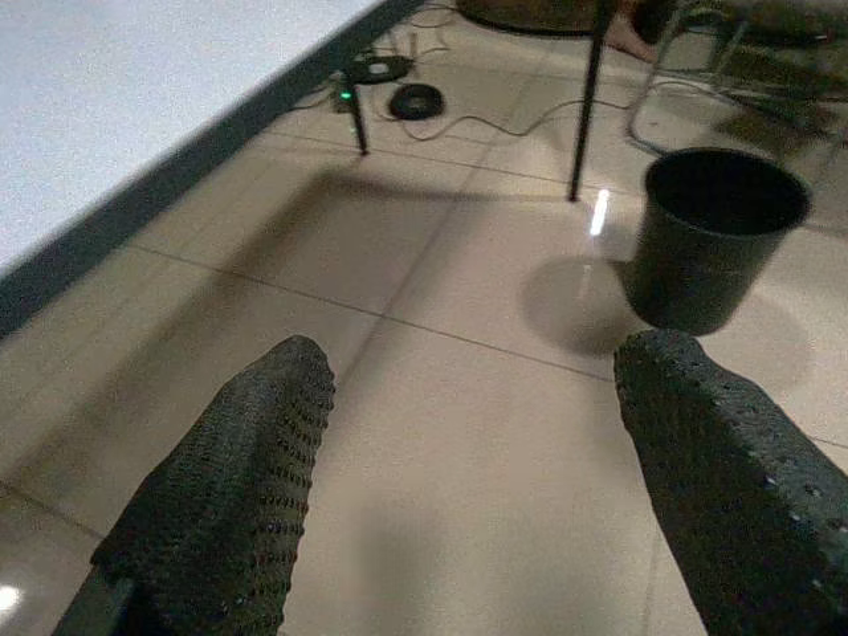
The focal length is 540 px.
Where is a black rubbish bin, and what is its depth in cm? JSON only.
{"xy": [746, 195], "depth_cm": 95.6}
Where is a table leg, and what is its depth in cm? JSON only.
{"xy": [602, 27], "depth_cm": 97.0}
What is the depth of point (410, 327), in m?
1.052
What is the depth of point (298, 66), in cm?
23.6
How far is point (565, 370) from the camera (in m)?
0.959
